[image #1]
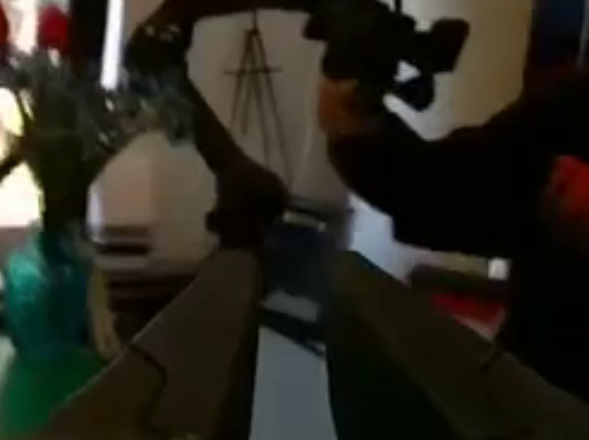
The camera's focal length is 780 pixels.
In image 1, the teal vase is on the left.
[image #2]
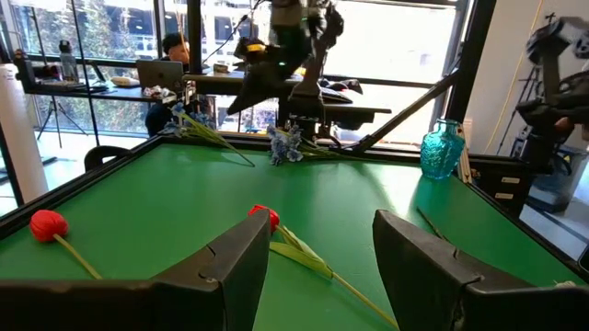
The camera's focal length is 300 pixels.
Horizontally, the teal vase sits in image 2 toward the right.
